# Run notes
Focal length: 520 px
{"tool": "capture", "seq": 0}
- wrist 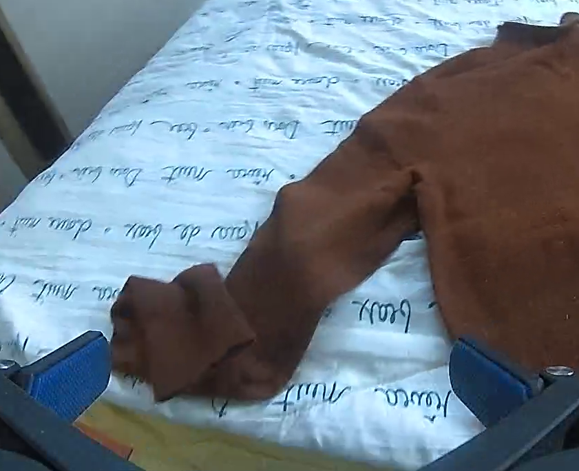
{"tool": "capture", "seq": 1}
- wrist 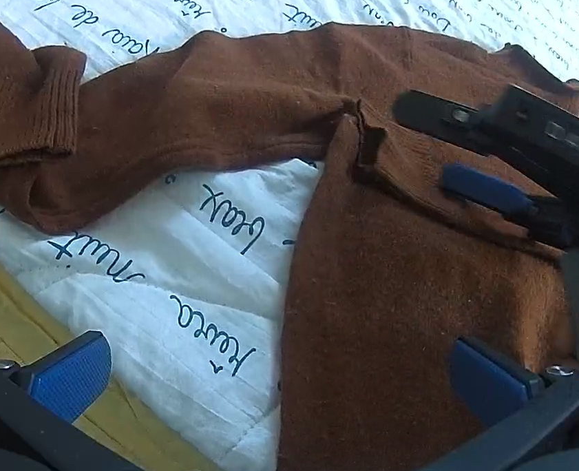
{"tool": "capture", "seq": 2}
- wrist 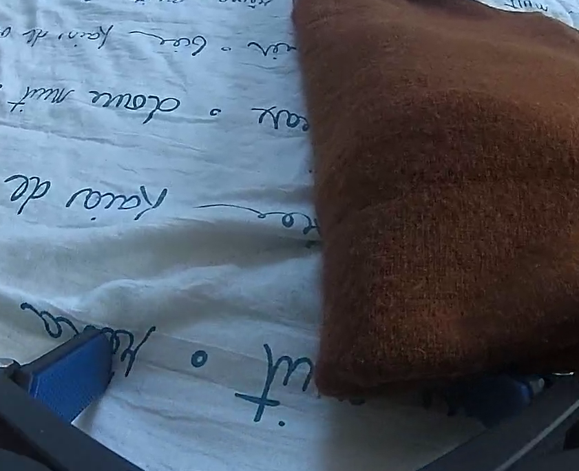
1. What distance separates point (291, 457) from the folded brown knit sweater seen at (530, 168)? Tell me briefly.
Estimated: 9.8 cm.
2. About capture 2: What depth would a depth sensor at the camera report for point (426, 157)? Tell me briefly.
13.4 cm from the camera.
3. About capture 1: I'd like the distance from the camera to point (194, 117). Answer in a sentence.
The camera is 23.4 cm from point (194, 117).
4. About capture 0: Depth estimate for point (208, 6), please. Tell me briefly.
Close to 75.2 cm.
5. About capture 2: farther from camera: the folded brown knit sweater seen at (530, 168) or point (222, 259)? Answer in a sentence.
My answer is point (222, 259).
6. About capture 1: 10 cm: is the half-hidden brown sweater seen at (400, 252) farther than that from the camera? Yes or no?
yes
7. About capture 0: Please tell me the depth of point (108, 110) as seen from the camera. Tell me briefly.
Maybe 58.7 cm.
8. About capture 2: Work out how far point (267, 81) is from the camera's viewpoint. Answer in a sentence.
Its depth is about 24.0 cm.
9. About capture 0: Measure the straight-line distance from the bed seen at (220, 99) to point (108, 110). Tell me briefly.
Roughly 17.2 cm in a straight line.
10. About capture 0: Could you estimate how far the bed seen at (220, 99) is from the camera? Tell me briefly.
Around 50.8 cm.
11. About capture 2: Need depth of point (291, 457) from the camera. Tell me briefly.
Looks like 11.5 cm.
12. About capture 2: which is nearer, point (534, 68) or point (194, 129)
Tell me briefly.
Point (534, 68).
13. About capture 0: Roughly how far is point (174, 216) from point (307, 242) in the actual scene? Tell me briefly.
Roughly 13.6 cm.
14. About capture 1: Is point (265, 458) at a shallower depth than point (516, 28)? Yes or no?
yes
